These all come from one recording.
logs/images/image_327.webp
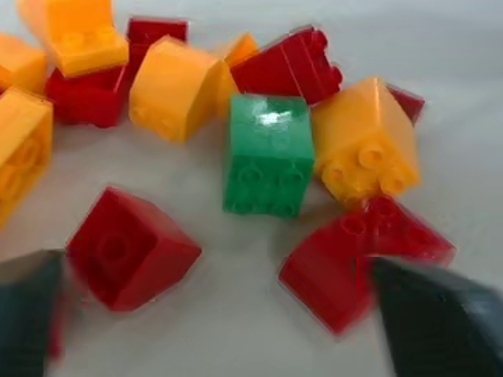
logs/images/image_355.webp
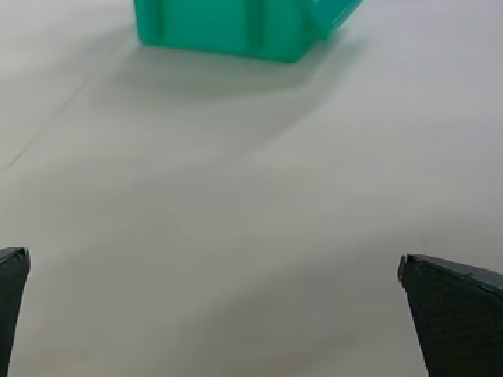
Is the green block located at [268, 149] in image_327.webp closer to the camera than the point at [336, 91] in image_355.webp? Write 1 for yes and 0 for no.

1

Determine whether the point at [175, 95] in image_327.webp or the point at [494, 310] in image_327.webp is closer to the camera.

The point at [494, 310] in image_327.webp

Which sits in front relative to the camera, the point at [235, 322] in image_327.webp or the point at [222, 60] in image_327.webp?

The point at [235, 322] in image_327.webp

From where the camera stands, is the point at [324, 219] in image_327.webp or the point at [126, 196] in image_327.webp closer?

The point at [126, 196] in image_327.webp

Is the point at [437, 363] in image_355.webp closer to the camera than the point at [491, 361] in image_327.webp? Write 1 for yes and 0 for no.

0

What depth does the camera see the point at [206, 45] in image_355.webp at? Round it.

46 centimetres

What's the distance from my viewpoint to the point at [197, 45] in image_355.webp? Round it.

46 centimetres

